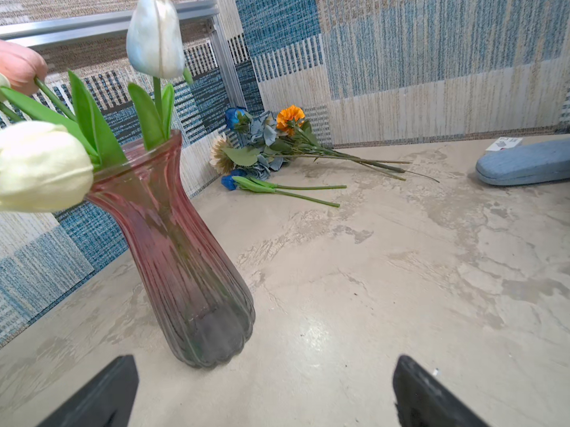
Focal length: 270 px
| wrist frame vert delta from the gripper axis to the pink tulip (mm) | up: 98 |
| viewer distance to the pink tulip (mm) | 192 |
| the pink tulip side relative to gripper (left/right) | left |
